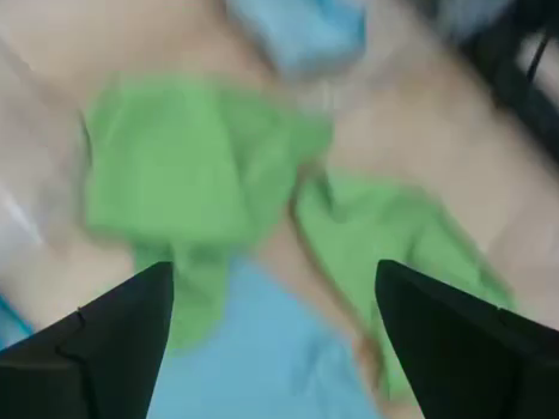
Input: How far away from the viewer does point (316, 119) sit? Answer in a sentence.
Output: In this image, the depth of point (316, 119) is roughly 41.4 centimetres.
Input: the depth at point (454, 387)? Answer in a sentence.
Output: In this image, the depth of point (454, 387) is roughly 7.8 centimetres.
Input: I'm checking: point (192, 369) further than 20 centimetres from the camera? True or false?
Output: true
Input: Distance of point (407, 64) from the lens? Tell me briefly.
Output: The scene depth at point (407, 64) is 50.3 centimetres.
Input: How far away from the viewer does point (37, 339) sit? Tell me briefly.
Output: The range from the camera to point (37, 339) is 6.0 centimetres.
